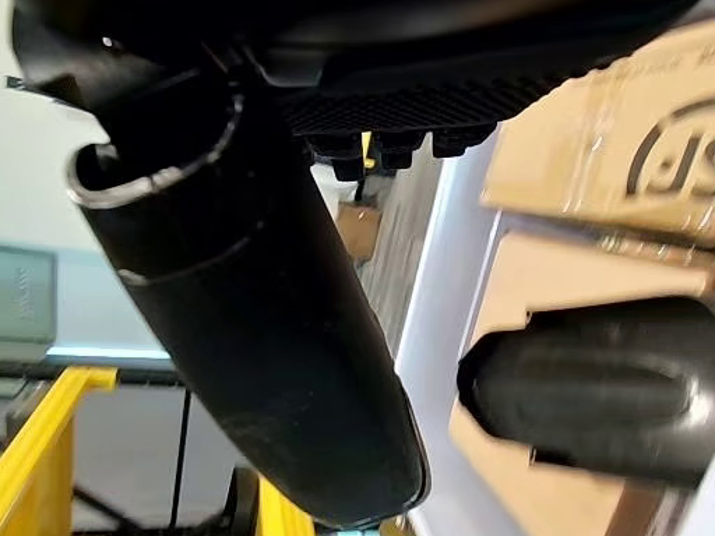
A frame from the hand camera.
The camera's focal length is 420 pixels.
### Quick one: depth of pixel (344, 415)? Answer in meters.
0.072

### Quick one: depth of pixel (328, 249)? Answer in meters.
0.065

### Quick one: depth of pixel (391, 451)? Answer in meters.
0.080

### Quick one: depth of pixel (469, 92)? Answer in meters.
0.062

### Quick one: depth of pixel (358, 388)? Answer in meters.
0.071

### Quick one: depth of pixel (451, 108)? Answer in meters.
0.067

